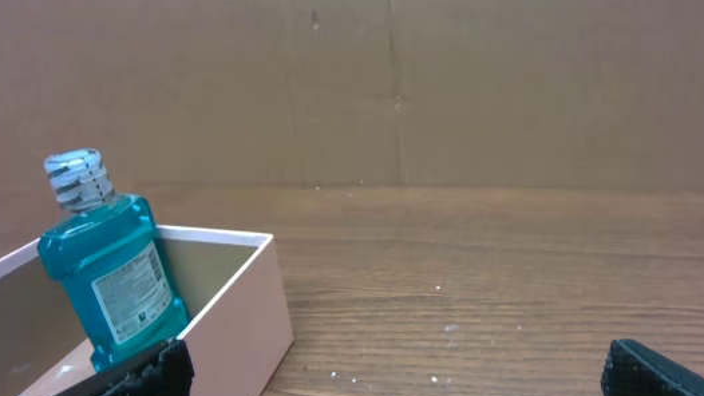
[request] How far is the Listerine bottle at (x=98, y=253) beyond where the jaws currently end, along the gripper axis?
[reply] Along where the gripper points, the separation between its tips and the Listerine bottle at (x=98, y=253) is 0.174 metres.
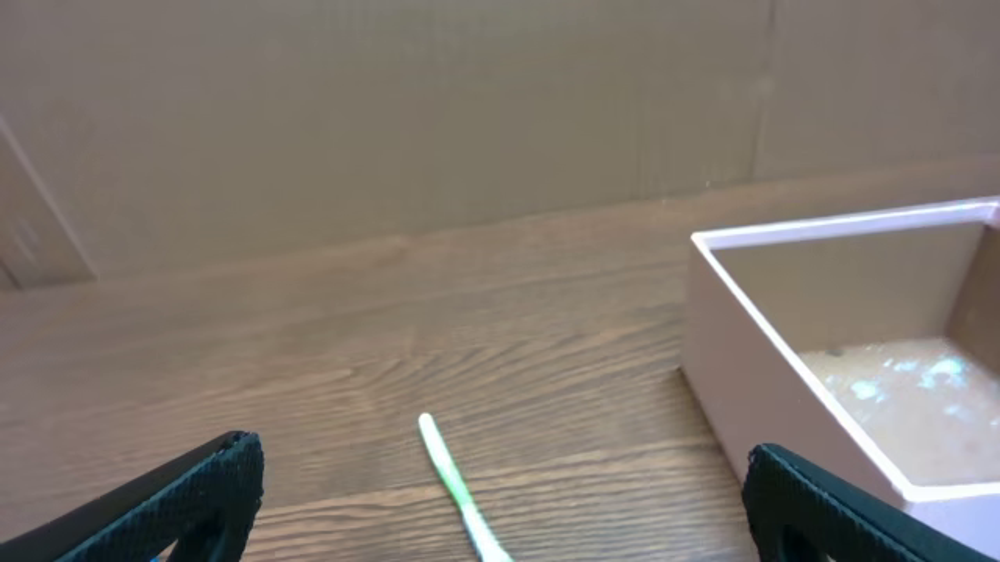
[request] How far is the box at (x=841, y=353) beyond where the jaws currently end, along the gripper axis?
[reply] Along where the gripper points, the separation between its tips and the box at (x=841, y=353) is 0.221 metres.
